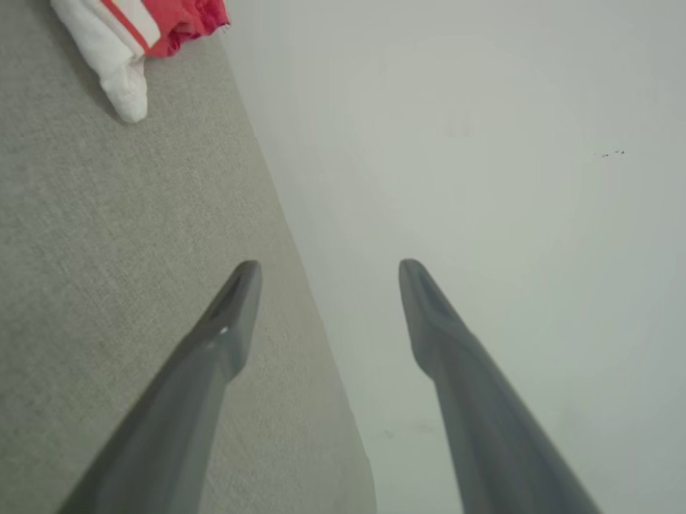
more remote of the surface at column 133, row 318 and the surface at column 389, row 300: the surface at column 389, row 300
nearest to cam (the surface at column 107, row 283|the surface at column 580, row 300): the surface at column 107, row 283
the surface at column 607, row 109 distance from lens: 52 centimetres
